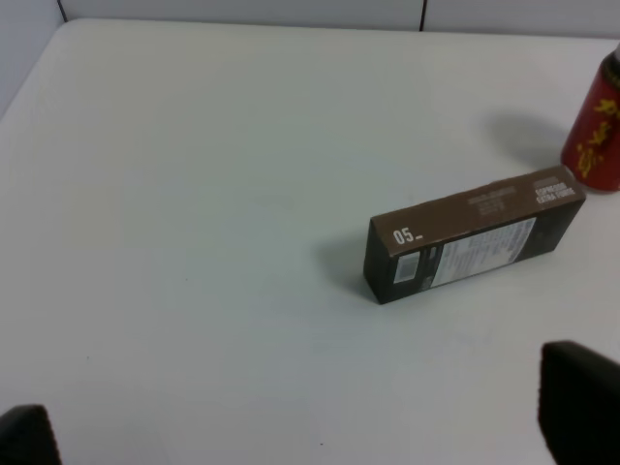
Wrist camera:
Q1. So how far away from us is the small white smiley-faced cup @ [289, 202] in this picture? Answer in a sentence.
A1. I don't see any small white smiley-faced cup in this image.

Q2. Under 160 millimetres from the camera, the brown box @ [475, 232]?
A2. no

